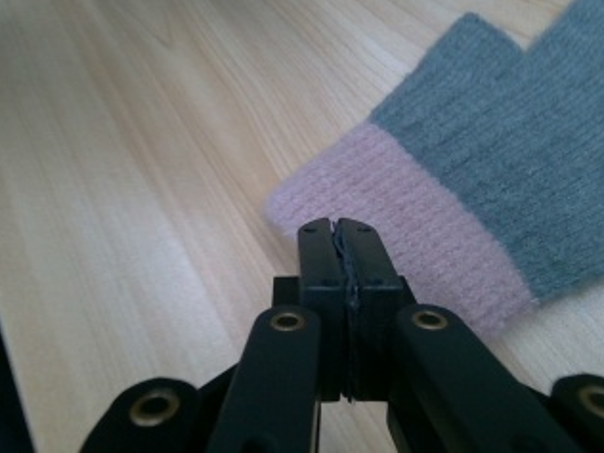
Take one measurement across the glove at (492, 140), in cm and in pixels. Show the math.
Physical size ≈ 10.3 cm
Edge pixels: (442, 37), (566, 289)
Apparent size = √((566 - 442)² + (289 - 37)²) = 281 px
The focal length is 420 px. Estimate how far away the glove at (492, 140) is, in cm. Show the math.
Depth = focal length × physical size / apparent size = 420 × 10.3 / 281 = 15.4 cm
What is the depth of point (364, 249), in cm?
8.8
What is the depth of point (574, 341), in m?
0.128
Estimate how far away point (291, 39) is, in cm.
19.2
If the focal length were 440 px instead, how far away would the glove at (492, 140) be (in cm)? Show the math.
Depth = focal length × physical size / apparent size = 440 × 10.3 / 281 = 16.1 cm
